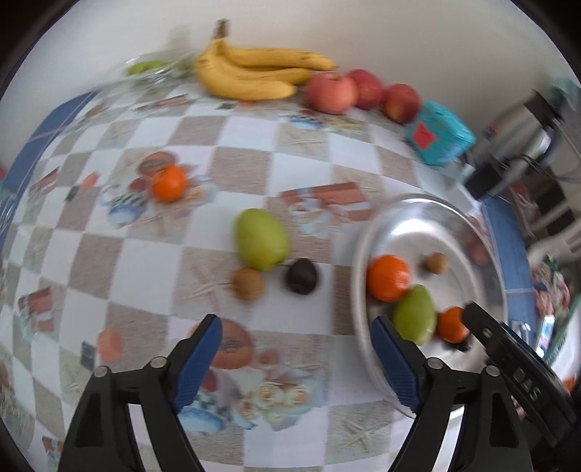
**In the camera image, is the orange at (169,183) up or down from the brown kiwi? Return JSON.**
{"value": "up"}

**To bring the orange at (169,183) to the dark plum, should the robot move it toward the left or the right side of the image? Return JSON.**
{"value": "right"}

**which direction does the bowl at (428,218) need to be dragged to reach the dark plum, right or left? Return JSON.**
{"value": "left"}

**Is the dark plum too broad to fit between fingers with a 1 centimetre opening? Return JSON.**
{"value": true}

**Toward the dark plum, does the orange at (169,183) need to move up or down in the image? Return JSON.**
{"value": "down"}

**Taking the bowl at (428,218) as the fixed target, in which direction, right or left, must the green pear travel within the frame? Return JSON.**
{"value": "right"}

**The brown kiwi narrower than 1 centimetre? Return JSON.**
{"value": false}

